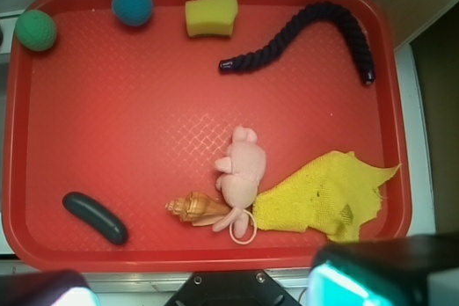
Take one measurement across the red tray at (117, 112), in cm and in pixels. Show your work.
Real size ≈ 40.4 cm
Opposite edges: (5, 131), (401, 121)
Size in the image = √((401 - 5)² + (131 - 121)²) = 396 px
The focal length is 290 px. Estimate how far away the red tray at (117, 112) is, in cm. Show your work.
Distance = focal length × real size / size in the image = 290 × 40.4 / 396 = 29.6 cm
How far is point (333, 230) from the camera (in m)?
0.28
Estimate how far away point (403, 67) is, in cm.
31.3
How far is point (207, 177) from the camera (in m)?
0.29
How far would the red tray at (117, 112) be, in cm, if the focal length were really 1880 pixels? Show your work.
Distance = focal length × real size / size in the image = 1880 × 40.4 / 396 = 191.8 cm
